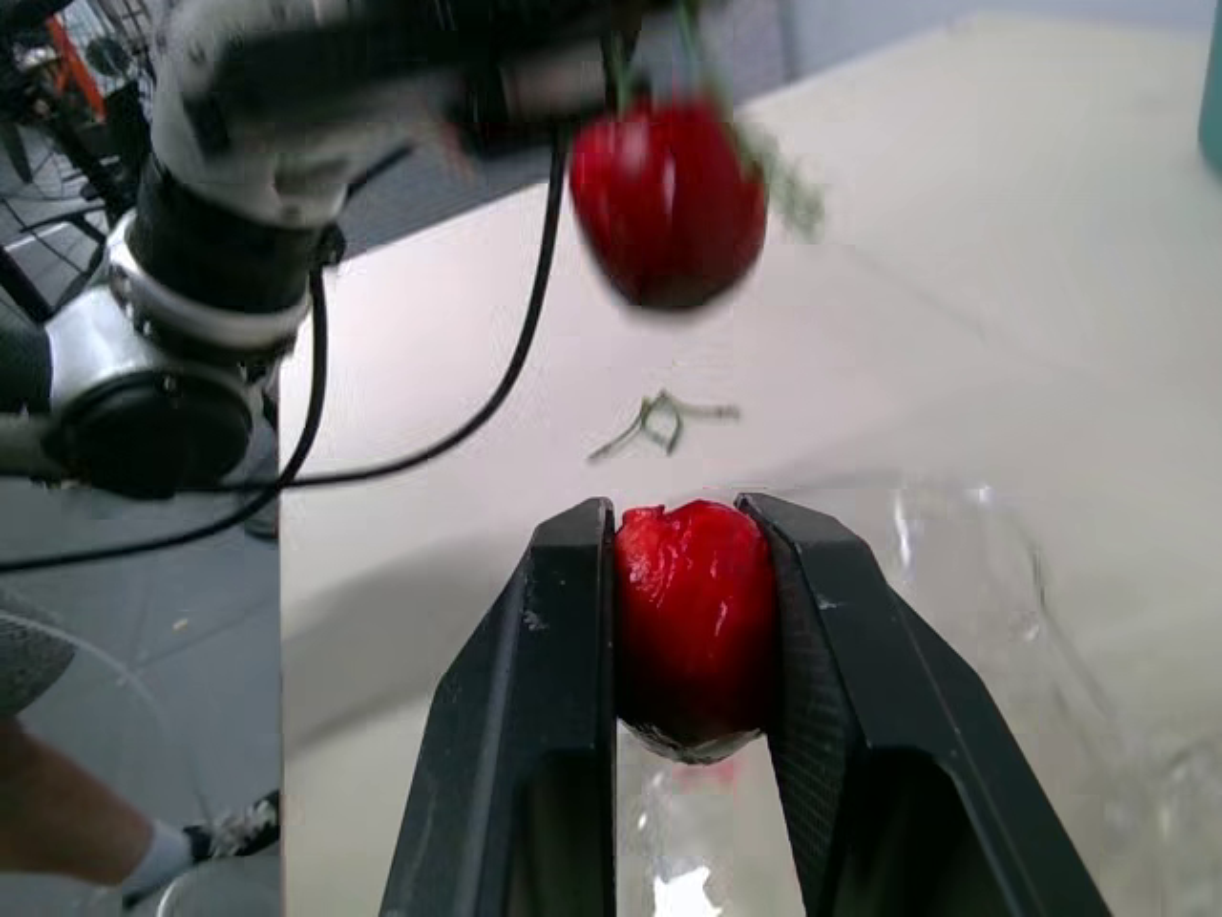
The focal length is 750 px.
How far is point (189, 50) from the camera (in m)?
0.192
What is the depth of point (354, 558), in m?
0.374
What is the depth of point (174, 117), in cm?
21.4
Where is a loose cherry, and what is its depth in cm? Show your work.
Location: (692, 614)
Edge pixels: (695, 501), (695, 763)
Size in the image = 763 - 501 = 262 px
Real size ≈ 2.8 cm
Distance = focal length · real size / size in the image = 750 · 2.8 / 262 = 8.0 cm
